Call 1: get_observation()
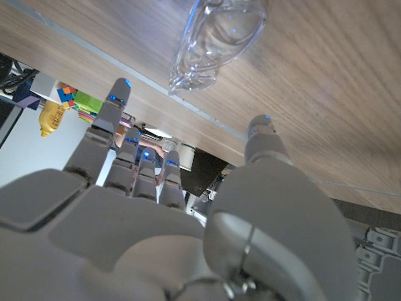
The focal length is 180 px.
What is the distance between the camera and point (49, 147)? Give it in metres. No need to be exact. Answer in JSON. {"result_m": 1.65}
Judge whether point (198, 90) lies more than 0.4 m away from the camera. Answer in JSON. {"result": false}
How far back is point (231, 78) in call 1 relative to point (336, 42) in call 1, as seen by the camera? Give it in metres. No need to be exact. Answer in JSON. {"result_m": 0.06}
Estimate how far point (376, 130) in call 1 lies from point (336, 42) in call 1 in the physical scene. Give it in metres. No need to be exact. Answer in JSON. {"result_m": 0.13}
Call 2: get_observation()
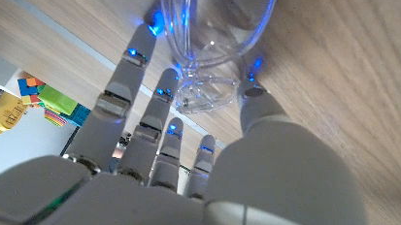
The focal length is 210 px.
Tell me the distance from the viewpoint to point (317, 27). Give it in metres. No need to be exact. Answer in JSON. {"result_m": 0.10}
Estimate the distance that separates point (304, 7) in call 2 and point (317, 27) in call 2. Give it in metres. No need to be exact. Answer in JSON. {"result_m": 0.01}
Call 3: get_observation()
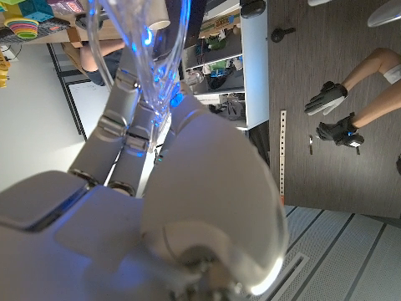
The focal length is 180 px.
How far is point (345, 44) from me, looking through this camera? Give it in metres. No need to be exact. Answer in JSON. {"result_m": 1.30}
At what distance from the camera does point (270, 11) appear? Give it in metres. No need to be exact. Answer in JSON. {"result_m": 1.45}
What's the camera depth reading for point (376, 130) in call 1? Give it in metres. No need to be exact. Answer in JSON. {"result_m": 0.20}
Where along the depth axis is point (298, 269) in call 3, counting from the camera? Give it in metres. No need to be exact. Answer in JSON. {"result_m": 1.29}
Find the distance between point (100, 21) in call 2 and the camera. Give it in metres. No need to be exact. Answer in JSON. {"result_m": 0.16}
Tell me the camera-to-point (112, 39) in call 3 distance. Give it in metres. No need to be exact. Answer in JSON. {"result_m": 1.03}
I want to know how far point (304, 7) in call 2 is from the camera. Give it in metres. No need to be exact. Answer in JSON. {"result_m": 0.09}
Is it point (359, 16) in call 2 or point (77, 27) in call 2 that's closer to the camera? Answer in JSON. {"result": "point (359, 16) in call 2"}
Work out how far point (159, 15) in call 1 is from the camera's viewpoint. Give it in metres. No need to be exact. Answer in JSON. {"result_m": 0.14}
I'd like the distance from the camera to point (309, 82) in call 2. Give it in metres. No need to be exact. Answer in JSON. {"result_m": 0.12}
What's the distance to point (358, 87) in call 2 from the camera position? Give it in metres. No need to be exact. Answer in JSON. {"result_m": 0.11}
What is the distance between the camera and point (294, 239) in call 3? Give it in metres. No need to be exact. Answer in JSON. {"result_m": 1.51}
